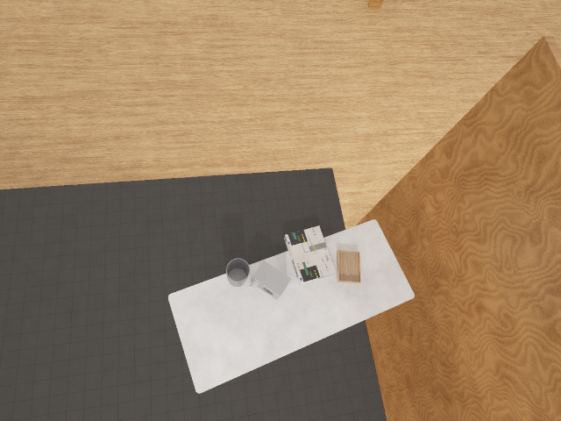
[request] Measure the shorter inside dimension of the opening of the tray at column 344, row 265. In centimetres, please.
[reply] about 5 cm
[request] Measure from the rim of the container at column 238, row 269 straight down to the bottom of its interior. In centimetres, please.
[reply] about 8 cm
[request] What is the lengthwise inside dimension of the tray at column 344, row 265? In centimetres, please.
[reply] about 8 cm
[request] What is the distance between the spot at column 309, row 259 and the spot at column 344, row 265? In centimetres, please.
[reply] about 10 cm
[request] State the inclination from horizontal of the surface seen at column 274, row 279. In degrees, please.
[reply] about 0°
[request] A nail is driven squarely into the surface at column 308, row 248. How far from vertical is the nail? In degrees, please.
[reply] about 0°
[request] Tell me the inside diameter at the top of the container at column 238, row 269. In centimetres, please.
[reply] about 5 cm
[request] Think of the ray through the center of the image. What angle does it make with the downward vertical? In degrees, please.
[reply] about 23°
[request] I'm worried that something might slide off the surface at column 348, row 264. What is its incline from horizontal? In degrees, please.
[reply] about 0°
